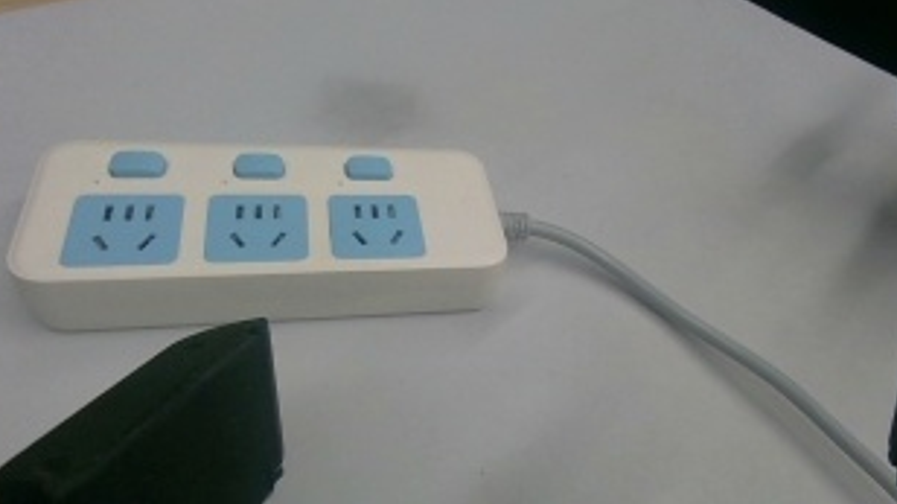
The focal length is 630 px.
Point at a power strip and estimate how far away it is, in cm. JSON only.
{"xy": [179, 231], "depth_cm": 21.7}
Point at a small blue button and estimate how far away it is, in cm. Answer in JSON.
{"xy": [135, 164], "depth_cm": 23.0}
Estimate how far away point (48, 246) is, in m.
0.203
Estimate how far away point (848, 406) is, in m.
0.272
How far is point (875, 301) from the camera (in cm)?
32.3
